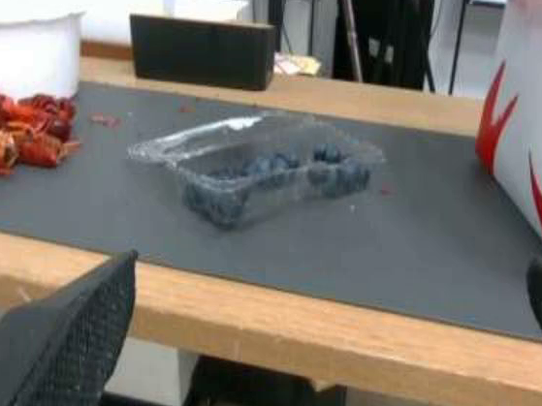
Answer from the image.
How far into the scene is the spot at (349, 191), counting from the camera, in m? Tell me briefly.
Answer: The distance from the camera to the spot at (349, 191) is 0.470 m.
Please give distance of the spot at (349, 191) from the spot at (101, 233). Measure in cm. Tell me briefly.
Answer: The straight-line distance between the spot at (349, 191) and the spot at (101, 233) is 23.3 cm.
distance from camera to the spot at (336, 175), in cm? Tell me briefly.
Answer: From where the picture was taken, the spot at (336, 175) is about 45.4 cm away.
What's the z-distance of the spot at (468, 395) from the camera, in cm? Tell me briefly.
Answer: The spot at (468, 395) lies at roughly 27.1 cm from the camera.
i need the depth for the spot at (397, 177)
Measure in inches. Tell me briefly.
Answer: The camera is separated from the spot at (397, 177) by 20.4 in.
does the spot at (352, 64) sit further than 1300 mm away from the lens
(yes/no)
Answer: yes
